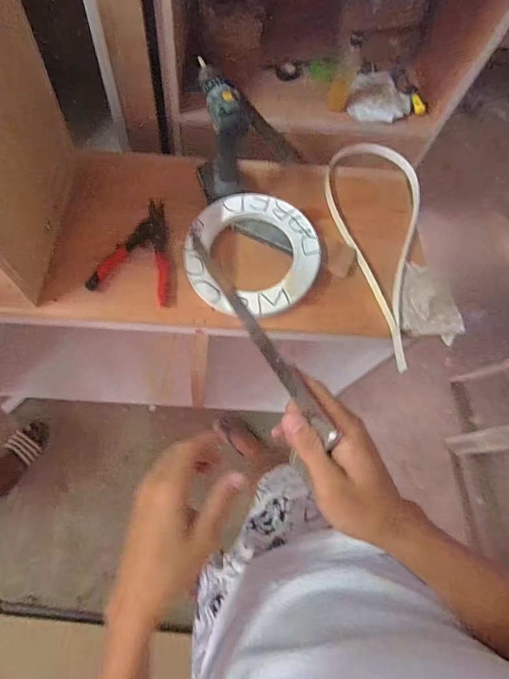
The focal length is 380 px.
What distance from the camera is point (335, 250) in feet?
2.43

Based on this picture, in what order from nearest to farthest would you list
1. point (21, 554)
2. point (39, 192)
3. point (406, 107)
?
point (39, 192) < point (406, 107) < point (21, 554)

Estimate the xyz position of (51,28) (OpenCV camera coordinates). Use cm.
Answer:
(-47.8, -73.6, 76.5)

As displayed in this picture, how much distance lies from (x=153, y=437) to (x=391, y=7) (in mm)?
1494

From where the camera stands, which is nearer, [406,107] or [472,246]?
[406,107]

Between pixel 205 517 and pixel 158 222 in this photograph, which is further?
pixel 158 222

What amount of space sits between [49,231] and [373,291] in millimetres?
622

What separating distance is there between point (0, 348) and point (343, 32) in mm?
1566

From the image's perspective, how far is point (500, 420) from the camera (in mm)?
1562

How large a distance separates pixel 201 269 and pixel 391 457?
118.0 centimetres

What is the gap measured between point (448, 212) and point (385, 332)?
68.62 inches

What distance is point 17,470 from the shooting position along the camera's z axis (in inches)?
52.65

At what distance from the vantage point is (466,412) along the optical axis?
65.30 inches

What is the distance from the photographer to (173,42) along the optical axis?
2.394ft

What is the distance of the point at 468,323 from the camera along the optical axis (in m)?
1.88

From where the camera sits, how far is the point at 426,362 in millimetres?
1659

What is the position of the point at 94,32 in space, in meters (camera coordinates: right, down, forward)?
(-0.348, -0.670, 0.717)

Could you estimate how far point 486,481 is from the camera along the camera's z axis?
1.55 m

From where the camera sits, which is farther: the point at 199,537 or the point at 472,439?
the point at 472,439

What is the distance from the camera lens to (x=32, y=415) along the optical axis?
55.68 inches

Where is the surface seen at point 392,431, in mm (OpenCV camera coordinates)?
(515, 330, 1558)

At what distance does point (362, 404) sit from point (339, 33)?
124.4 cm

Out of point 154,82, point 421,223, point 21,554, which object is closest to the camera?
point 154,82
